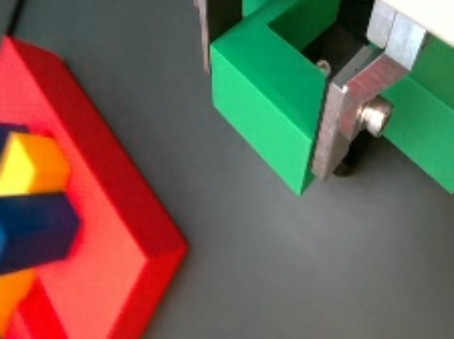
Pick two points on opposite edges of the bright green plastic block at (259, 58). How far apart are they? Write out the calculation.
True span ≈ 5.1 cm
Edge pixels: (211, 51), (315, 67)
Apparent span = √((315 − 211)² + (67 − 51)²) = 105 px
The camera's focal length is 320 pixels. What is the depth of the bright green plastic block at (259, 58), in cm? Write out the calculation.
Distance = focal length × true span ÷ apparent span = 320 × 5.1 ÷ 105 = 15.5 cm
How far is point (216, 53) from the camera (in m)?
0.156
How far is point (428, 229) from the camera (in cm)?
19.9
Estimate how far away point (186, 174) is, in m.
0.276
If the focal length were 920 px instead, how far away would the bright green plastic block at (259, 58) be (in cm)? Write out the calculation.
Distance = focal length × true span ÷ apparent span = 920 × 5.1 ÷ 105 = 44.7 cm
